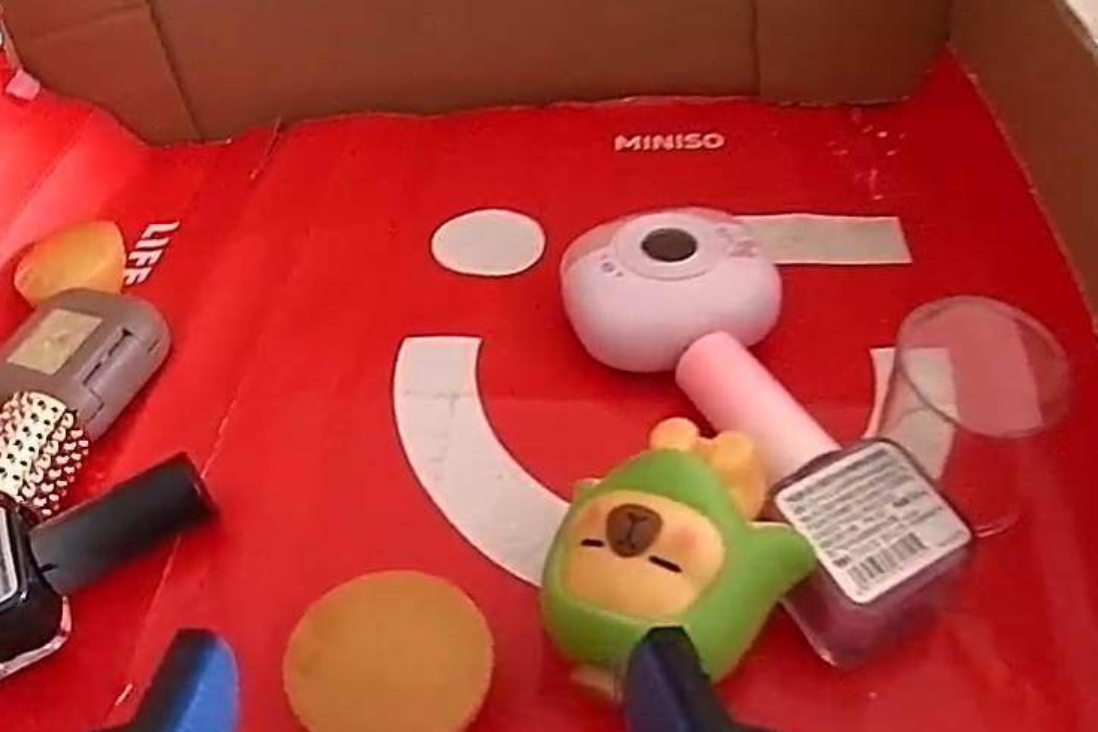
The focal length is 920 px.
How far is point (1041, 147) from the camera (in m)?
0.189
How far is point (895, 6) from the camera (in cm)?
24.6
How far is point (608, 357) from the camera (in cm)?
21.1
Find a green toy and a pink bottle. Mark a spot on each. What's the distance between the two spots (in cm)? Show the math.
Green toy: at (661, 541), depth ~ 14.3 cm
Pink bottle: at (892, 549), depth ~ 14.8 cm
Offset in the image plane ~ 4.6 cm
Depth offset = 14.8 - 14.3 = 0.5 cm
Straight-line distance = sqrt(offset in the image plane**2 + depth offset**2) = sqrt(4.6**2 + 0.5**2) = 4.6 cm
